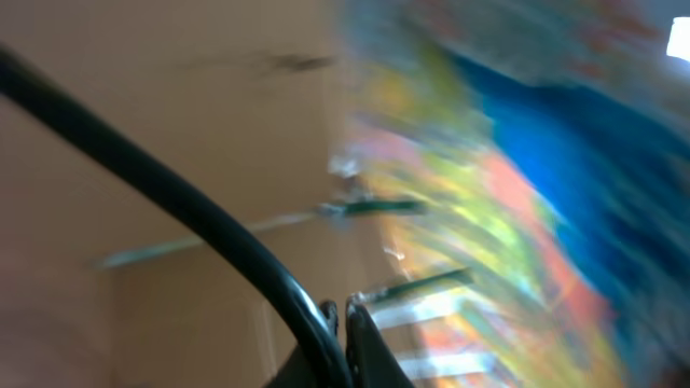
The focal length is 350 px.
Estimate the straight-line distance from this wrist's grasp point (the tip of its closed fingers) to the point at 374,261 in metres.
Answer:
0.99

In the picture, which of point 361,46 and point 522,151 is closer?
point 522,151

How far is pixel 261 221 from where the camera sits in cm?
106.6

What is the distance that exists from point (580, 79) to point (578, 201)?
45.6 cm

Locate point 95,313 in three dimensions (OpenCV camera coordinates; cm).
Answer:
(-68.5, 32.4, 94.7)

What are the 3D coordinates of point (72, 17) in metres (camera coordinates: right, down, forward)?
(-0.302, -0.196, 0.383)

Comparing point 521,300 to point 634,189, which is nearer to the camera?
point 521,300

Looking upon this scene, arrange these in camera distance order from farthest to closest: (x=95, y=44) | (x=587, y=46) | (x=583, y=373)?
(x=587, y=46) > (x=583, y=373) > (x=95, y=44)

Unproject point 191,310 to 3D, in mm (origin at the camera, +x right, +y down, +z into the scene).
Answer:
(-451, 339, 1014)

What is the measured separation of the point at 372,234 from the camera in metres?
1.10

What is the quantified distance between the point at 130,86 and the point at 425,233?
868mm

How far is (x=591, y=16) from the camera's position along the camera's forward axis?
129.8cm

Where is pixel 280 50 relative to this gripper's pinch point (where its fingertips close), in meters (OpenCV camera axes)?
(-0.092, -0.239, 0.401)

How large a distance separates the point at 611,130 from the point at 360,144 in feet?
2.80

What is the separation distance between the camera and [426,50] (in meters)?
1.32

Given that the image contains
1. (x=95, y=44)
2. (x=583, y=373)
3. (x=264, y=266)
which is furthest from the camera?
(x=583, y=373)

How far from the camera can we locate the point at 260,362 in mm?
966

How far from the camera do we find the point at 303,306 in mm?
71

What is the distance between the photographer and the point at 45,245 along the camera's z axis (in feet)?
2.75

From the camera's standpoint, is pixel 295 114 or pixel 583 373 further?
pixel 583 373

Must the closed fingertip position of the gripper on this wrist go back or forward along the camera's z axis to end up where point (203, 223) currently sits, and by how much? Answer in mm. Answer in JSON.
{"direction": "back", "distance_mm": 26}

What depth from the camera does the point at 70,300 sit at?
872mm

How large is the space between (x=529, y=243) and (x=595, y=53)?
0.76m

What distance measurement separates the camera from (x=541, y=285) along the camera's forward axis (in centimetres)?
104.5

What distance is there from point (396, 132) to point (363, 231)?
37.3 centimetres

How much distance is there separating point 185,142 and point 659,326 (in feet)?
4.28

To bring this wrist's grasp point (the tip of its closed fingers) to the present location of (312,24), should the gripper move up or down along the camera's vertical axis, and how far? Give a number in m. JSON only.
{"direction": "up", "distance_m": 0.266}
